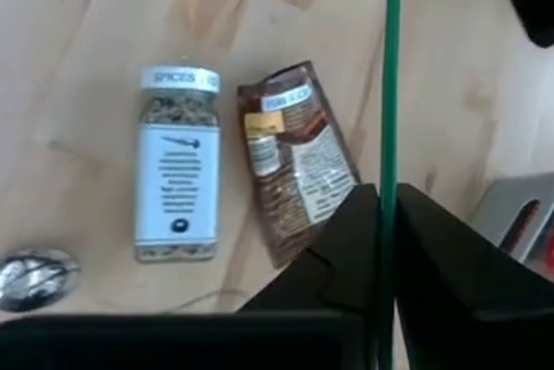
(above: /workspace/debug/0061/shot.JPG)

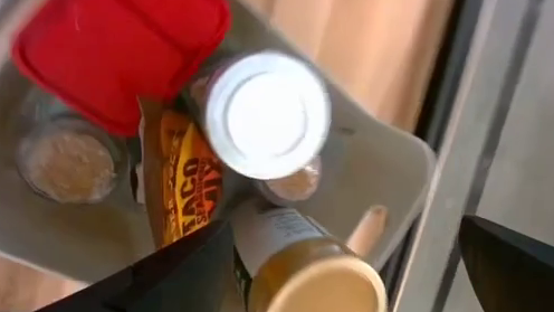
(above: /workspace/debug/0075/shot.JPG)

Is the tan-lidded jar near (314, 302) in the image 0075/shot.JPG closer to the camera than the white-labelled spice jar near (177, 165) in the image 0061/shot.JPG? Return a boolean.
true

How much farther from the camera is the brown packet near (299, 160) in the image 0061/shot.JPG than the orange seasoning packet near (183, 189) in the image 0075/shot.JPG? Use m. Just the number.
0.186

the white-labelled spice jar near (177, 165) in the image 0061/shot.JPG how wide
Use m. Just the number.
0.042

